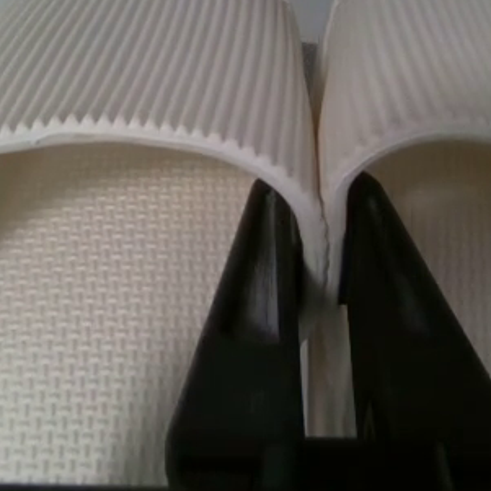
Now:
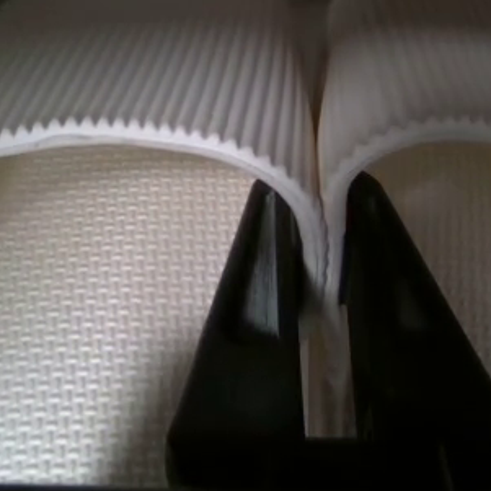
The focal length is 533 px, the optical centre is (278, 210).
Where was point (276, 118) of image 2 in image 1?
moved
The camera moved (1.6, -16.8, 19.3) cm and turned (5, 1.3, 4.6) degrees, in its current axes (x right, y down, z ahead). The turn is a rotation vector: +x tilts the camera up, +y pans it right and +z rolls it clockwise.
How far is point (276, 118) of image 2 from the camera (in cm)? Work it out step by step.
Same point in image 1: it moved, so can't triangulate
Depth ≈ 10.5 cm
